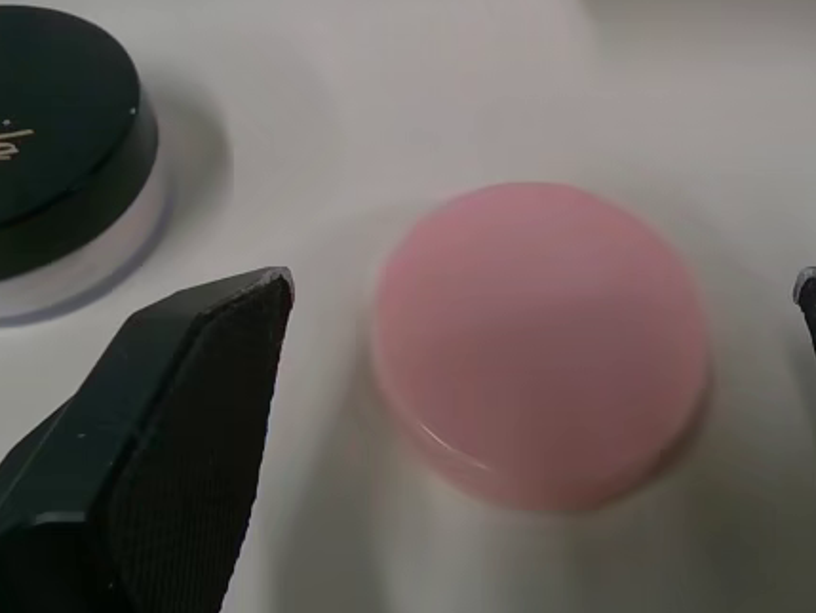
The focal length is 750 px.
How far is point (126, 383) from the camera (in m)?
0.065
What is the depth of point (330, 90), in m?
0.169
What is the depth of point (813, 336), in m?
0.098
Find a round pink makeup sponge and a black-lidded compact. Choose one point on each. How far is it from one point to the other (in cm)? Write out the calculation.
Round pink makeup sponge: at (539, 330), depth: about 11.5 cm
Black-lidded compact: at (18, 189), depth: about 11.3 cm
Difference across the image: about 8.3 cm
Depth difference = 11.5 - 11.3 = 0.2 cm
Total distance = sqrt(difference across the image^2 + depth difference^2) = sqrt(8.3^2 + 0.2^2) = 8.3 cm
